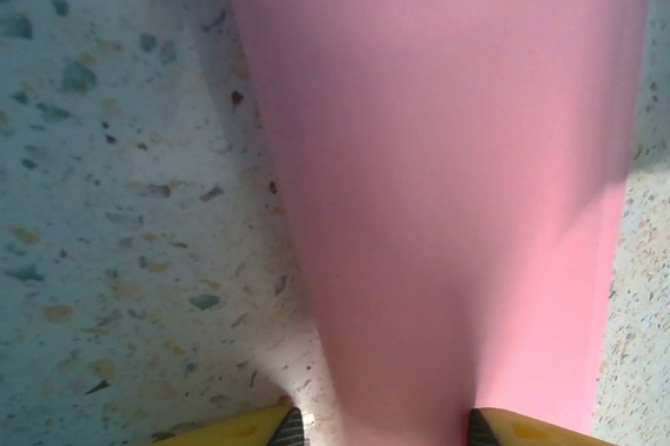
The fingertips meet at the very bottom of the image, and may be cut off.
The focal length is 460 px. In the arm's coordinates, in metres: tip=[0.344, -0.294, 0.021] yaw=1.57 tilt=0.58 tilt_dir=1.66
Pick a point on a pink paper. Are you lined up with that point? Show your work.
Pink paper: at (449, 117)
Where the gripper would land: (361, 404)
Gap right in the picture ≈ 0.020 m
Gap up in the picture ≈ 0.058 m
Picture right, in the arm's axes = (cos(yaw), sin(yaw)) = (cos(1.57), sin(1.57)) = (0.001, 1.000)
Picture up, in the arm's axes = (-sin(yaw), cos(yaw)) = (-1.000, 0.001)
Move = gap right × picture right + gap up × picture up = 0.020 × (0.001, 1.000) + 0.058 × (-1.000, 0.001) = (-0.058, 0.020) m
Target = tip + move = (0.344, -0.294) + (-0.058, 0.020) = (0.286, -0.274) m
Distance to move = √((-0.058)² + 0.020²) = 0.061 m
Lined up (within 0.02 m)? 0.061 ≥ 0.02, so no
